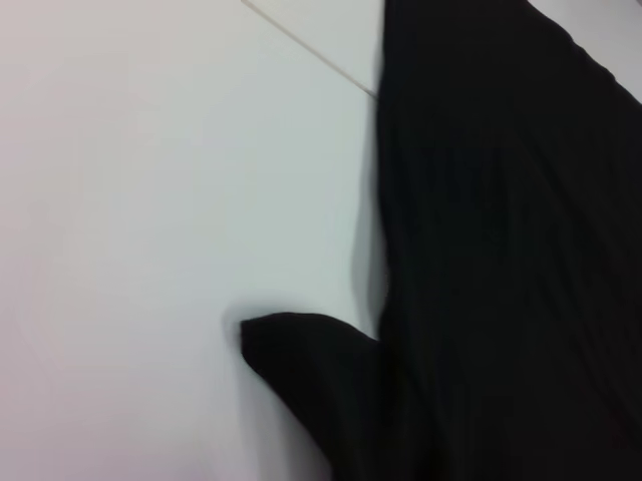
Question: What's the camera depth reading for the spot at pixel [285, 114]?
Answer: around 30.3 cm

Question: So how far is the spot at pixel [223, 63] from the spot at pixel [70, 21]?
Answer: around 7.0 cm

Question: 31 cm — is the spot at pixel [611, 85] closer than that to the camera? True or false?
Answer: false

